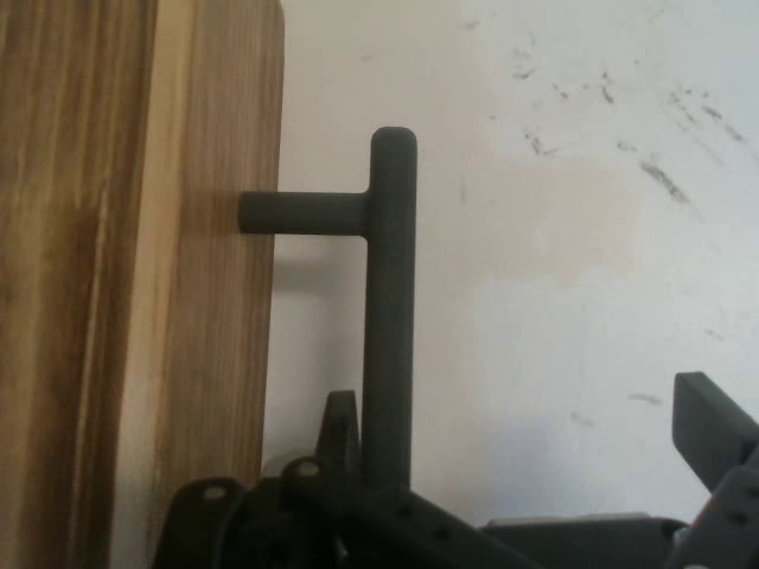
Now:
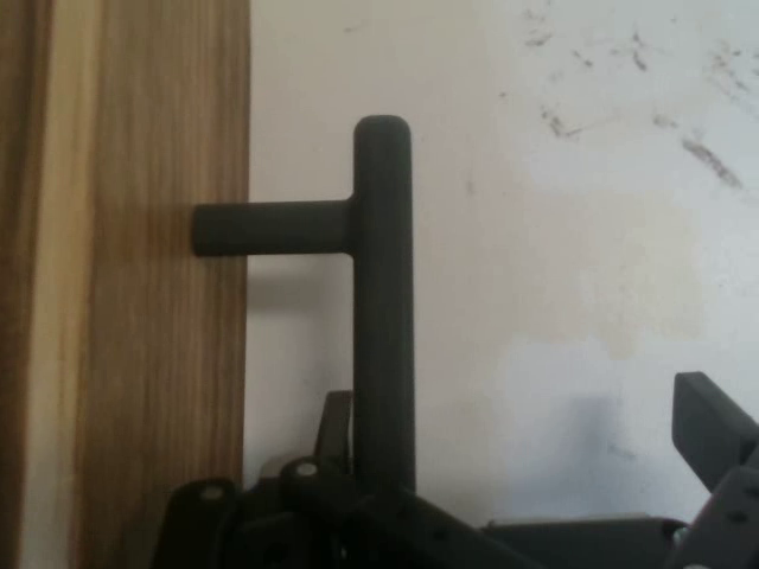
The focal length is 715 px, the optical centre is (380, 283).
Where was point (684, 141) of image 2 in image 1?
[642, 163]
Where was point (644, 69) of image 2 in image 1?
[611, 102]
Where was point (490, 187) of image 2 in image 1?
[479, 194]
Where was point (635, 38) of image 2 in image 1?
[604, 76]
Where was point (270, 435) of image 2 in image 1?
[285, 394]
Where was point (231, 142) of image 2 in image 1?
[266, 146]
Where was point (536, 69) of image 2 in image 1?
[521, 97]
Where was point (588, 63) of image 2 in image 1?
[565, 95]
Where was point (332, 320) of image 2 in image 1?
[341, 300]
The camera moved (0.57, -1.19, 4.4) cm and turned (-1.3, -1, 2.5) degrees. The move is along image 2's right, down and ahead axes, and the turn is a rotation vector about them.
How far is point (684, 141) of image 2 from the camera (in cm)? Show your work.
In image 1: (642, 163)
Lens distortion: small
With the camera's turn undone = (642, 163) rotated by (1.3, 1, -2.5) degrees = (651, 134)
Shift in x = 651 - 684 = -33 px
Pixels from centre = 651 - 380 = 271 px
Depth = (focal length * move right - pixels from centre * move ahead) / shift = (715 * 0.57 - 271 * 4.4) / (-33) = (407.55 - 1192.4) / (-33) = -784.85 / (-33) = 23.8 cm
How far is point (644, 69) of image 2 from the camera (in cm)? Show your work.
In image 1: (611, 102)
Lens distortion: small
With the camera's turn undone = (611, 102) rotated by (1.3, 1, -2.5) degrees = (618, 73)
Shift in x = 618 - 644 = -26 px
Pixels from centre = 618 - 380 = 238 px
Depth = (focal length * move right - pixels from centre * move ahead) / shift = (715 * 0.57 - 238 * 4.4) / (-26) = (407.55 - 1047.2) / (-26) = -639.65 / (-26) = 24.6 cm
